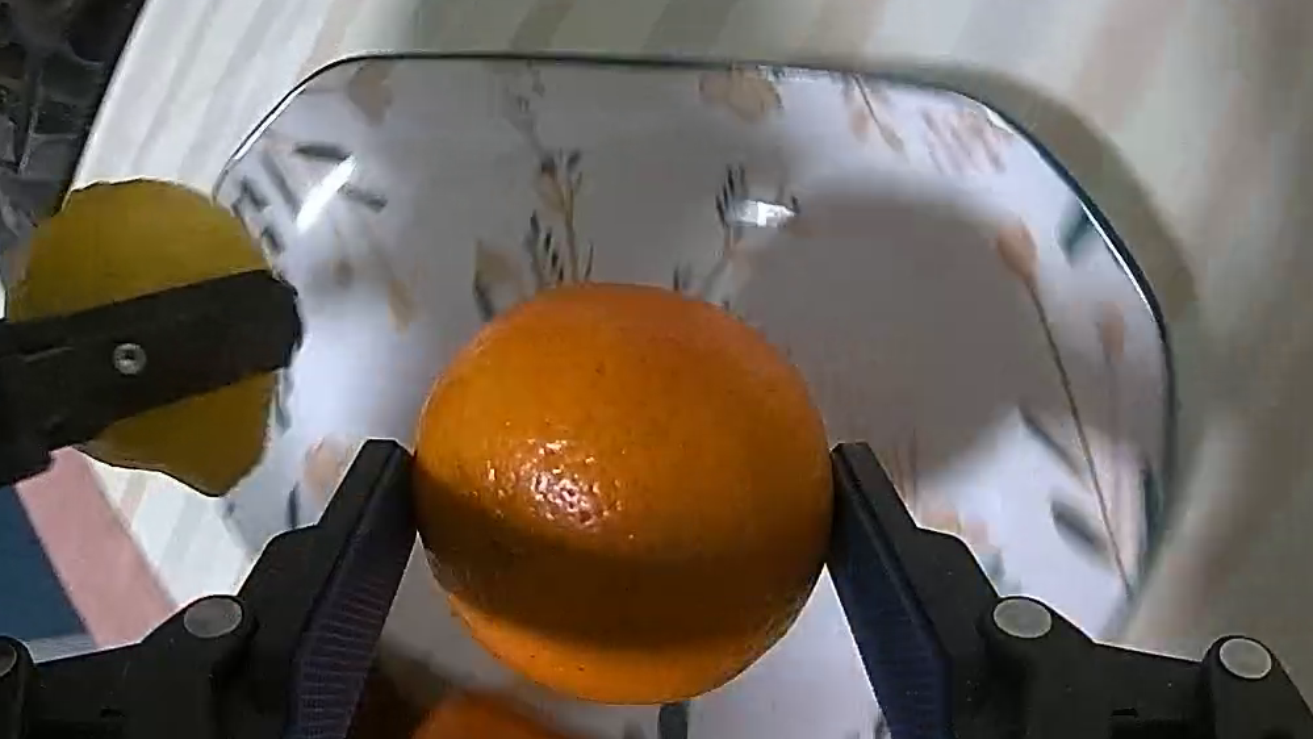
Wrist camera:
For this image, determine the depth of the oval patterned plate. (in centimetres)
Answer: 16.0 centimeters.
What's the depth of the orange at (622, 460) in this frame, in centimetres?
Answer: 9.2 centimeters.
For my lab report, what is the width of the orange at (622, 460), in centimetres?
Answer: 5.4 centimeters.
